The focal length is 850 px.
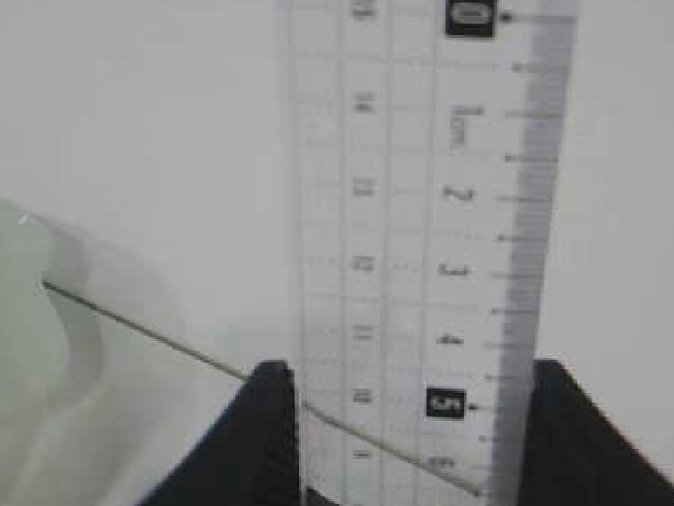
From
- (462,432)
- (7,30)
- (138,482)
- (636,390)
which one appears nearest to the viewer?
(462,432)

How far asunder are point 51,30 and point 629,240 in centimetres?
38.9

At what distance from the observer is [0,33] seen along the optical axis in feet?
1.85

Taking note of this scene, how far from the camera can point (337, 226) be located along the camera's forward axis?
0.10 metres

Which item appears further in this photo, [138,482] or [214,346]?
[214,346]

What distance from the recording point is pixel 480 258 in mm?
96

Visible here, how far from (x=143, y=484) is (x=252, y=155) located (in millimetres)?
202

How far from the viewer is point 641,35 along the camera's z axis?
23.02 inches

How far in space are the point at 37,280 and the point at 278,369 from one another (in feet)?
0.86

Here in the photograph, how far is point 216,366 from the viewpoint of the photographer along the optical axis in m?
0.39

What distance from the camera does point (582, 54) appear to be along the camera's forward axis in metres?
0.57

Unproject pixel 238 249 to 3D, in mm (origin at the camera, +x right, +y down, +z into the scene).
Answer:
(-50, -2, 441)

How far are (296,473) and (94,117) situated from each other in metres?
0.44

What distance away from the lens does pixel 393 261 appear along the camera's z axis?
0.10 metres

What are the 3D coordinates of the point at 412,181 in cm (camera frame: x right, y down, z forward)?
(0.8, -0.8, 9.3)

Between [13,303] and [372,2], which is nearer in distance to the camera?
[372,2]

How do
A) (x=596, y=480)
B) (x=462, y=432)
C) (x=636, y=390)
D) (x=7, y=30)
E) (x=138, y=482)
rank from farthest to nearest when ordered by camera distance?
(x=7, y=30), (x=636, y=390), (x=138, y=482), (x=462, y=432), (x=596, y=480)

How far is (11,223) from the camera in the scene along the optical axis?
0.38 meters

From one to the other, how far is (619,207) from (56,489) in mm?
312

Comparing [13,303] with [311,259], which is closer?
[311,259]

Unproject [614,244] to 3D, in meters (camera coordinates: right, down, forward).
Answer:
(0.148, -0.004, 0.447)

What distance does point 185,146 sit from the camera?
494 mm
